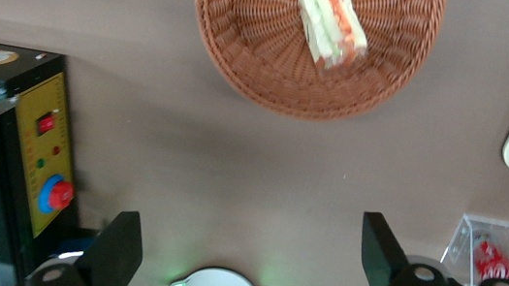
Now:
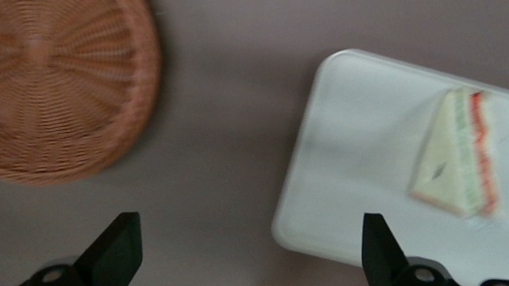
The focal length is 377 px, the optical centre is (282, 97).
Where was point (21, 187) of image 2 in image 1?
[280, 123]
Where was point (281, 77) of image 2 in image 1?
out of view
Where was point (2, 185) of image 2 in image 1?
[263, 122]
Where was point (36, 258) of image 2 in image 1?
[284, 182]
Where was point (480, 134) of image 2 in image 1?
out of view
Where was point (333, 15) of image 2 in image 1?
out of view
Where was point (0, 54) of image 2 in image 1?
[281, 6]
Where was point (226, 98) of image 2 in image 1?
[477, 39]
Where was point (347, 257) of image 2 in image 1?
out of view
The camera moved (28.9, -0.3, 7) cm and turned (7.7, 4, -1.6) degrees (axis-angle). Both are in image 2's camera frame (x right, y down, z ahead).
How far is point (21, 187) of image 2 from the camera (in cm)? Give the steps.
Match in image 1: (280, 123)
Lens distortion: small
Without the rotation = (280, 123) rotated by (-7.7, -4, 1.6) degrees = (252, 174)
Shift in x = 252 - 21 = 231 px
Pixels from centre = 252 - 282 = -30 px
Depth = (focal length * move right - pixels from centre * move ahead) / shift = (377 * 28.9 - (-30) * 7) / 231 = (10895.3 - (-210)) / 231 = 11105.3 / 231 = 48.1 cm
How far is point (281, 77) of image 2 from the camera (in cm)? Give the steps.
Match in image 1: out of view, so can't triangulate
Depth ≈ 43.8 cm
